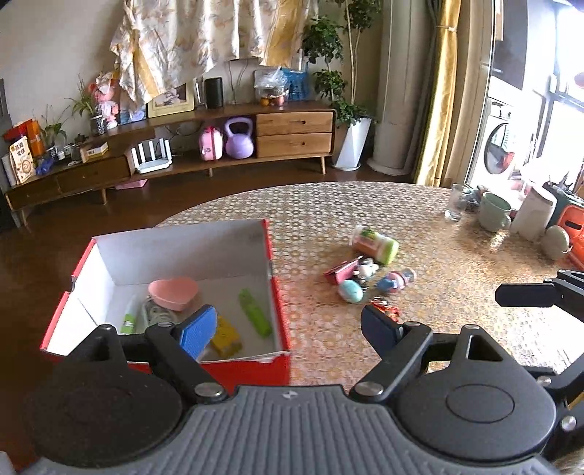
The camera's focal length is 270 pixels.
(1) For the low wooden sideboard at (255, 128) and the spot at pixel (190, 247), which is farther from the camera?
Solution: The low wooden sideboard at (255, 128).
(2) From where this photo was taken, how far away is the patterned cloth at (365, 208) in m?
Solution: Approx. 0.608 meters.
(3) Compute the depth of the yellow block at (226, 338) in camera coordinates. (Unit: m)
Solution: Approx. 0.310 meters.
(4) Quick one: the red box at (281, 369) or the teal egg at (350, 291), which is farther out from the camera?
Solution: The teal egg.
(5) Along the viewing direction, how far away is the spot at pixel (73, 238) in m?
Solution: Approx. 1.303 meters.
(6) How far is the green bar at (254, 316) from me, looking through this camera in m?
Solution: Approx. 0.361 meters.
